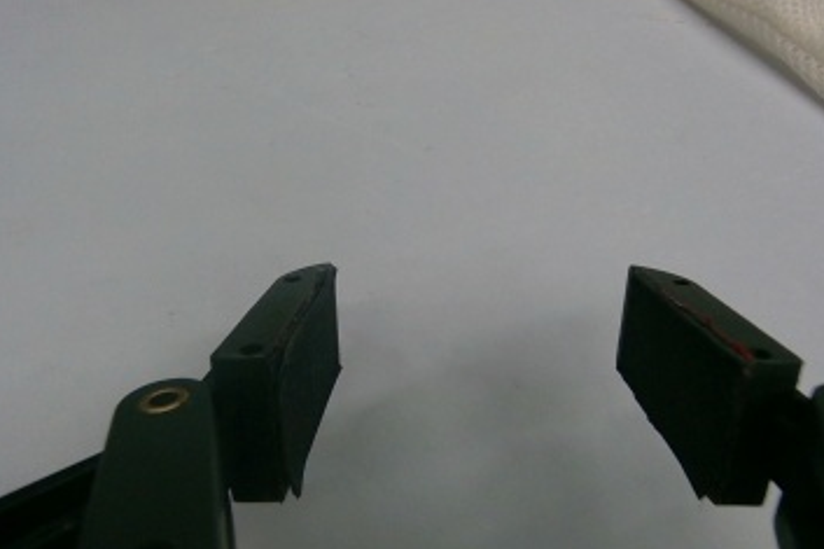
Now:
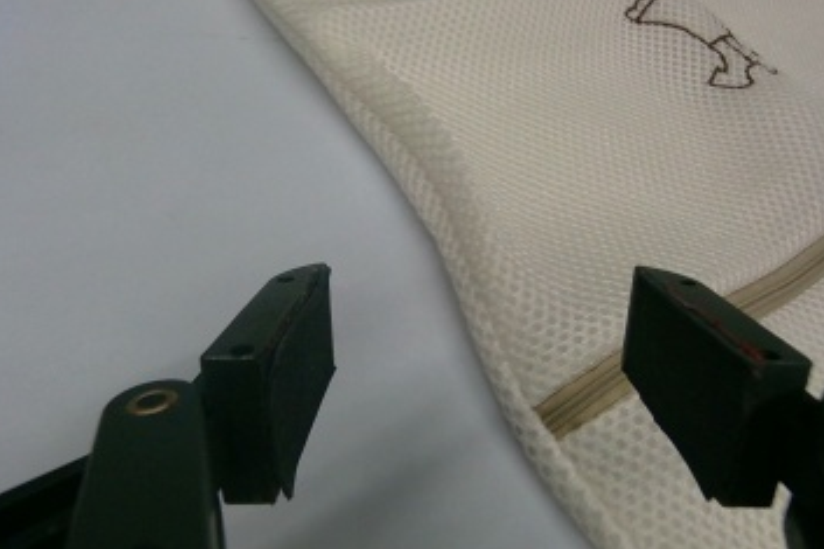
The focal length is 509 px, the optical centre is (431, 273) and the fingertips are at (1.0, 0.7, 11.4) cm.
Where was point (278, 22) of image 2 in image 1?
[727, 8]
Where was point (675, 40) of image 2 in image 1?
out of view
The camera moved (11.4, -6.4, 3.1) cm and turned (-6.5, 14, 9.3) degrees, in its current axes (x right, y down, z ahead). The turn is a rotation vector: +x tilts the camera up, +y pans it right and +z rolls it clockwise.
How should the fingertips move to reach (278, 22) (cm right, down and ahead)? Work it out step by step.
Match in image 1: (727, 8)
Lens distortion: small
With the camera's turn undone = (727, 8) rotated by (6.5, -14, -9.3) degrees = (545, -74)
Disparity in x = 545 - 278 = 267 px
Pixels from centre = 545 - 431 = 114 px
Depth = (focal length · move right - pixels from centre · move ahead) / disparity = (509 · 11.4 - 114 · 3.1) / 267 = (5802.6 - 353.4) / 267 = 5449.2 / 267 = 20.4 cm
Right of the camera ≈ -6.2 cm
Down from the camera ≈ -10.2 cm
Offset = (right, down, depth) - fingertips = (-6.2, -10.2, 20.4) - (1.0, 0.7, 11.4) = (-7.2, -10.9, 9.0) cm
Between the fingers? no
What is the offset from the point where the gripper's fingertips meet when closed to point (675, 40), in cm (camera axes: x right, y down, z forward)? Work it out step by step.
Match in image 1: out of view, so can't triangulate
Depth by eye ≈ 24.9 cm
Right of the camera ≈ 12.1 cm
Down from the camera ≈ -11.5 cm
Offset = (right, down, depth) - fingertips = (12.1, -11.5, 24.9) - (1.0, 0.7, 11.4) = (11.1, -12.2, 13.5) cm
Between the fingers? no
